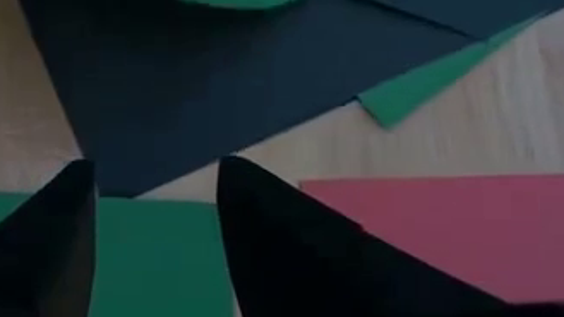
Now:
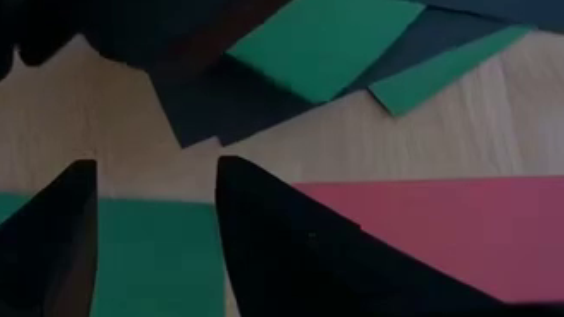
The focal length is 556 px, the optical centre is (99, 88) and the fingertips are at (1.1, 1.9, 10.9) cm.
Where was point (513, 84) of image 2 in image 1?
[549, 66]
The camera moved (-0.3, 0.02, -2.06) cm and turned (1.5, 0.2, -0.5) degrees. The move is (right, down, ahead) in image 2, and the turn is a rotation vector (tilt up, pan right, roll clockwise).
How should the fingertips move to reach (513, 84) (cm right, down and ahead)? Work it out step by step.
In image 1: (549, 66)
Lens distortion: small
With the camera's turn undone = (549, 66) rotated by (-1.5, -0.2, 0.5) degrees = (546, 85)
Shift in x = 546 - 513 = 33 px
Pixels from centre = 546 - 99 = 447 px
Depth = (focal length * move right - pixels from centre * move ahead) / shift = (556 * (-0.3) - 447 * (-2.06)) / 33 = (-166.8 - (-920.82)) / 33 = 754.02 / 33 = 22.8 cm
Right of the camera: about 17.2 cm
Down from the camera: about -0.1 cm
Offset = (right, down, depth) - fingertips = (17.2, -0.1, 22.8) - (1.1, 1.9, 10.9) = (16.1, -2.0, 11.9) cm
Between the fingers? no
